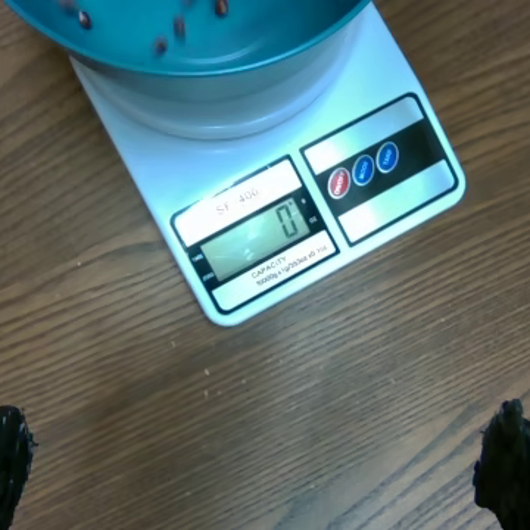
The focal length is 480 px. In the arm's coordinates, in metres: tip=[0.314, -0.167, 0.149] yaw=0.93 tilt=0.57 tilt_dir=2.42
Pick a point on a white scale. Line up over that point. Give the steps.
White scale: pixel (277, 200)
Spot straight below the gripper: (245, 365)
Error right in the picture ~ 0.014 m
Error up in the picture ~ 0.082 m
Picture right, in the arm's axes = (cos(yaw), sin(yaw)) = (cos(0.93), sin(0.93)) = (0.598, 0.802)
Picture up, in the arm's axes = (-sin(yaw), cos(yaw)) = (-0.802, 0.598)
Move = error right * picture right + error up * picture up = 0.014 * (0.598, 0.802) + 0.082 * (-0.802, 0.598) = (-0.057, 0.060) m
Goal = tip + move = (0.314, -0.167) + (-0.057, 0.060) = (0.257, -0.107) m
Distance to move = sqrt((-0.057)**2 + 0.060**2) = 0.083 m
Lined up before moving (within 0.02 m)? 0.083 >= 0.02, so no
